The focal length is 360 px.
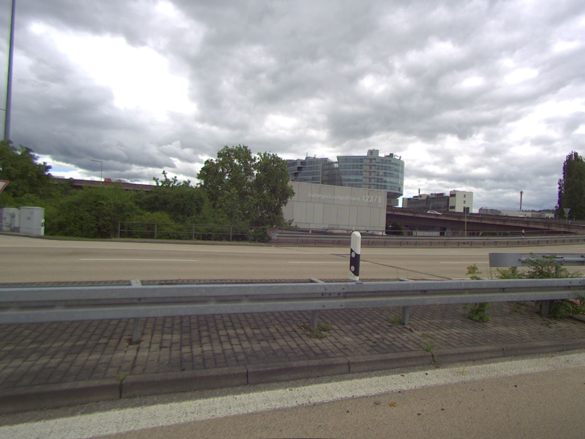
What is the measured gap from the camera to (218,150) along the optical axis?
5680 centimetres

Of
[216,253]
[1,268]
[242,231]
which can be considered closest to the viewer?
[1,268]

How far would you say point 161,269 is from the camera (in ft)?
28.8

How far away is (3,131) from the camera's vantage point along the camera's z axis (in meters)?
38.7

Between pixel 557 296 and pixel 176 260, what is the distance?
8.83m

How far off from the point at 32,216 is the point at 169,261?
1999 cm

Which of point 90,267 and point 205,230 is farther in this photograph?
point 205,230

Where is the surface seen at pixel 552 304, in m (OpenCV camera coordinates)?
(4.09, 1.28, 5.51)

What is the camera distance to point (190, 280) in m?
6.82

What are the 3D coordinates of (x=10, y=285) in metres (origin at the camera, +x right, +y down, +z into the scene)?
(-4.50, 1.01, 5.90)

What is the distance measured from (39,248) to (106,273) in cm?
557

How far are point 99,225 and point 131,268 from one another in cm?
1866

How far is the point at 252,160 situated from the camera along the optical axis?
60.5m

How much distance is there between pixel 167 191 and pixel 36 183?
14360mm

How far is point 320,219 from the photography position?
79.4 meters

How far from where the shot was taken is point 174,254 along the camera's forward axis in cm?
1200

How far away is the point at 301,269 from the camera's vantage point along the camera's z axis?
9.69 metres

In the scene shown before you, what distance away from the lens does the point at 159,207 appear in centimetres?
2733

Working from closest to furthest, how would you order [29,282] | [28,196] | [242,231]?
[29,282], [242,231], [28,196]

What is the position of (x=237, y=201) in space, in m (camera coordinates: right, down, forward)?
(-8.26, -2.54, 54.24)

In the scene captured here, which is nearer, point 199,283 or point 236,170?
point 199,283

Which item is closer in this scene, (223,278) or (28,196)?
(223,278)

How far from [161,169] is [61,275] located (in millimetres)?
23998
